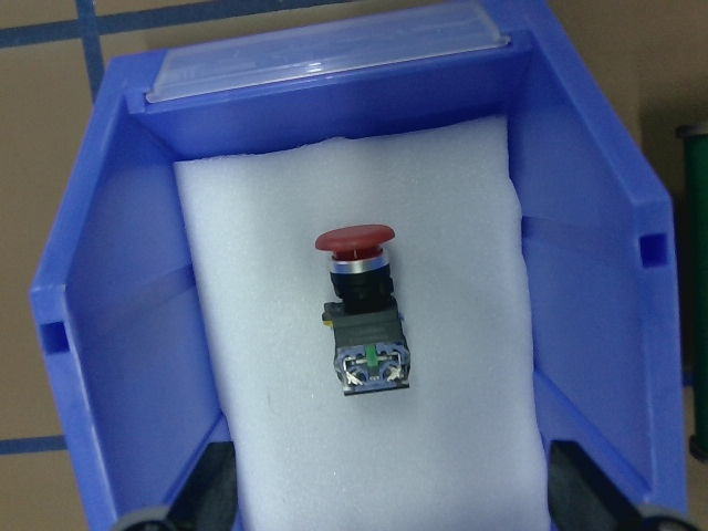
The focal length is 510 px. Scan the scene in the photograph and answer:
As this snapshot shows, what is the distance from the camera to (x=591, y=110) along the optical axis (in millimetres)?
180

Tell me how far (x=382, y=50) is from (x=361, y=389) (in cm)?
15.6

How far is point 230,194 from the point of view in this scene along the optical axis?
26.3 centimetres

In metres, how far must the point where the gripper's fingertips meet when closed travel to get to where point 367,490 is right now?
0.144

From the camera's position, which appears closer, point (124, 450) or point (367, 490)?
point (124, 450)

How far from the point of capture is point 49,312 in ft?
0.540

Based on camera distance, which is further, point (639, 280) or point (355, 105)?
point (355, 105)

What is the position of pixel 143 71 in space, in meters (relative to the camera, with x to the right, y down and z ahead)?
(-0.096, -0.089, 0.231)

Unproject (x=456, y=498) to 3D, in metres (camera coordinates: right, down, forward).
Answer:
(0.056, 0.129, 0.288)

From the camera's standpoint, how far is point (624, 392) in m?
0.178

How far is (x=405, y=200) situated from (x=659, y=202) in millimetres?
128

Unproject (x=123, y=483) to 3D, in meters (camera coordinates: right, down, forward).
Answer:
(-0.083, 0.077, 0.182)

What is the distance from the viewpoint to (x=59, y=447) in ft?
1.050

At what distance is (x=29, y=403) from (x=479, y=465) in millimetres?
273

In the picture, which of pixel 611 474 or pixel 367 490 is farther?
pixel 367 490

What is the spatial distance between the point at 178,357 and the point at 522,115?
0.643 ft

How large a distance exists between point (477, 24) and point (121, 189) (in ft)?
0.545

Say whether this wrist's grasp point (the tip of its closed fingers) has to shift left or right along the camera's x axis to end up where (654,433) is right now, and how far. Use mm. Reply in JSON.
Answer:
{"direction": "right", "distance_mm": 83}

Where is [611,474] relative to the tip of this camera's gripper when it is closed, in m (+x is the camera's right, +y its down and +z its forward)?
(0.083, 0.020, 0.033)

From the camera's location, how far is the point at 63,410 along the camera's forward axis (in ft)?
0.557

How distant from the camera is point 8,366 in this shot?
0.312 m

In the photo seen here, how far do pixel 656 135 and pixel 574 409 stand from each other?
0.164 m

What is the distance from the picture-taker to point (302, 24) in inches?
10.97

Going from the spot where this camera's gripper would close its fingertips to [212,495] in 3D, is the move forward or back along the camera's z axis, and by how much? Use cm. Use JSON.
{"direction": "back", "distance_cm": 3.8}

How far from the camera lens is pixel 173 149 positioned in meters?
0.256

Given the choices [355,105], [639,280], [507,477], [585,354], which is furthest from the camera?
[507,477]

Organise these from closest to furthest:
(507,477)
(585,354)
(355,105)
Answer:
(585,354) → (355,105) → (507,477)
